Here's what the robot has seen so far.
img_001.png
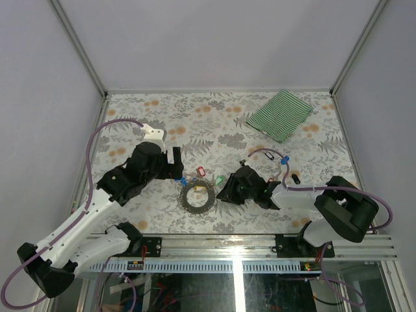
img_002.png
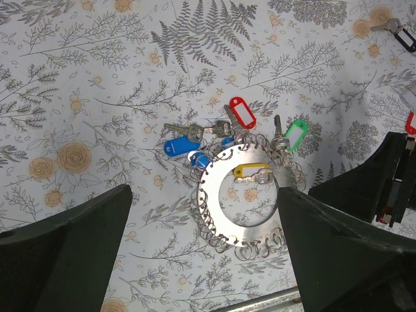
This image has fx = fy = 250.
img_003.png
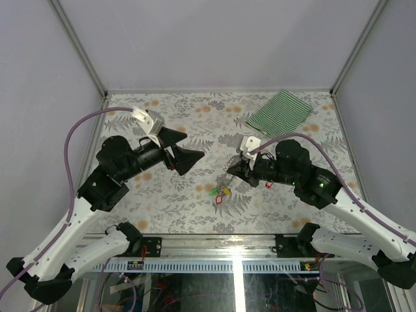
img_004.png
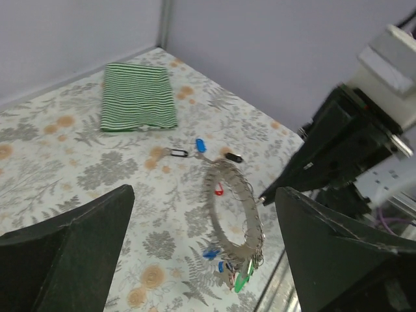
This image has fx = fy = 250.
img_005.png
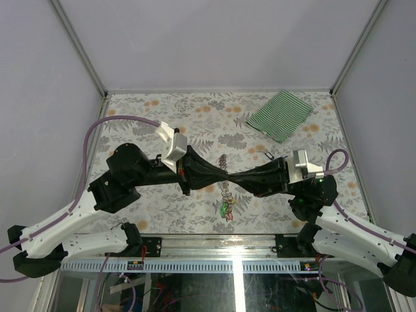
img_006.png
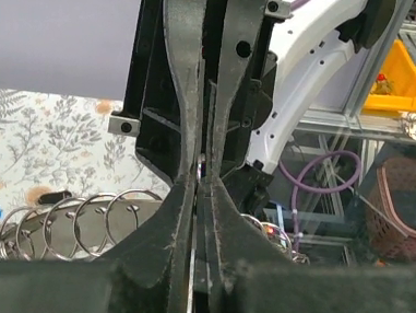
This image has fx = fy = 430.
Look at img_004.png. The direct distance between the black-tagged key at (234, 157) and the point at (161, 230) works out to 27.7 centimeters.
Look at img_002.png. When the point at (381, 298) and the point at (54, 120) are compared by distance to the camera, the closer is the point at (381, 298).
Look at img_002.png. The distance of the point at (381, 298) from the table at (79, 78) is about 35.5 centimeters.
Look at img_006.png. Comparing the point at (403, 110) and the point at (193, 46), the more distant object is the point at (403, 110).
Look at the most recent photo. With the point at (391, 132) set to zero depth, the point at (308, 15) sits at -43.5 centimeters.
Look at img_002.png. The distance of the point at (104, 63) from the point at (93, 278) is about 29.2 centimeters.
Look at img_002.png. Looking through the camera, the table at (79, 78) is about 31.6 centimeters away.
